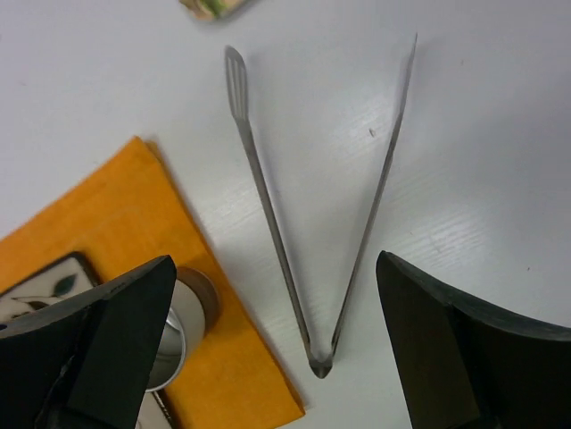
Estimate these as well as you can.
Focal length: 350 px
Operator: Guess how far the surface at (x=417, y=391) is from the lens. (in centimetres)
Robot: 11 cm
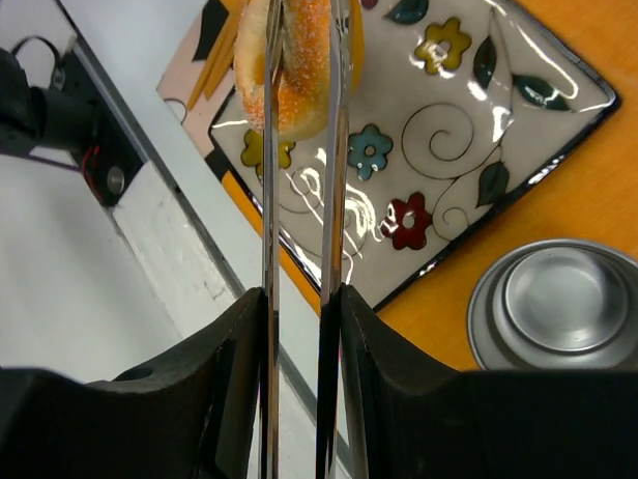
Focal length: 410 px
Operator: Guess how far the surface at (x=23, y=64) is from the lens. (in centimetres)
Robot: 55 cm
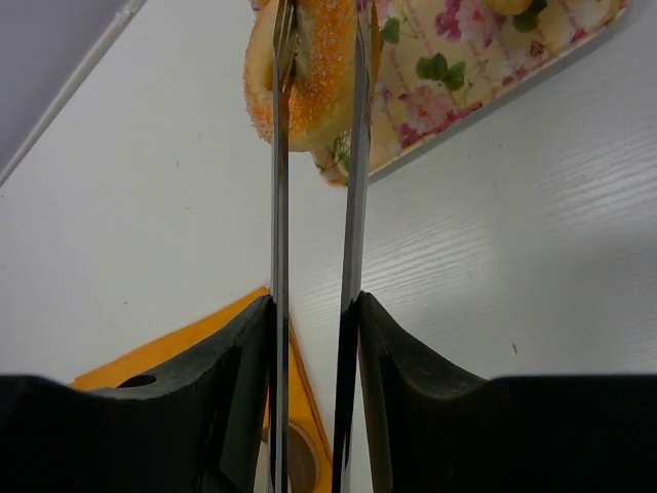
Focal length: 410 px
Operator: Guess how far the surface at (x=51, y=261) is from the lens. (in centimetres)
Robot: 62 cm
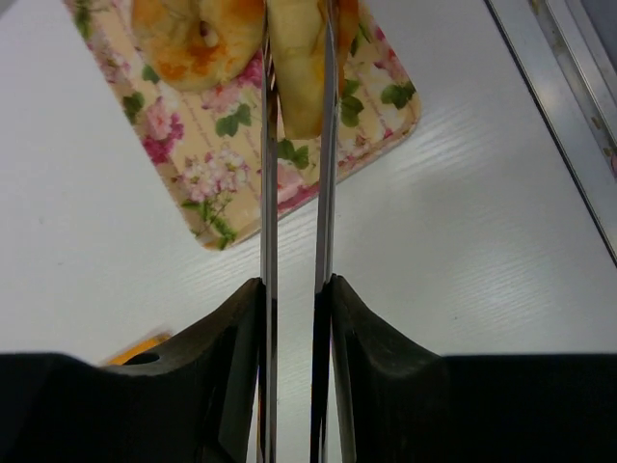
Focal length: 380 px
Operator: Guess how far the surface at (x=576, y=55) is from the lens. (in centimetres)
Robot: 24 cm
